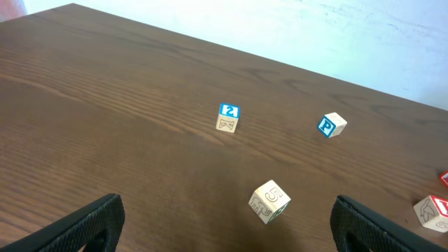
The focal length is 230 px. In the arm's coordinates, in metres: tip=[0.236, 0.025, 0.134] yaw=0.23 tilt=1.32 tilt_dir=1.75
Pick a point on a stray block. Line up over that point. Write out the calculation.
Stray block: pixel (431, 207)
Going straight down, the gripper lands: below the image
Offset right in the image: about 0.289 m
Offset up in the image: about 0.098 m
Image right, in the arm's axes = (cos(yaw), sin(yaw)) = (cos(0.23), sin(0.23)) = (0.974, 0.228)
Image up, in the arm's axes = (-sin(yaw), cos(yaw)) = (-0.228, 0.974)
Move = offset right * image right + offset up * image up = 0.289 * (0.974, 0.228) + 0.098 * (-0.228, 0.974) = (0.259, 0.161) m
Target = tip + move = (0.236, 0.025) + (0.259, 0.161) = (0.495, 0.186) m
Length of the move = sqrt(0.259^2 + 0.161^2) = 0.305 m
Lined up before moving (within 0.02 m)? 0.305 >= 0.02, so no
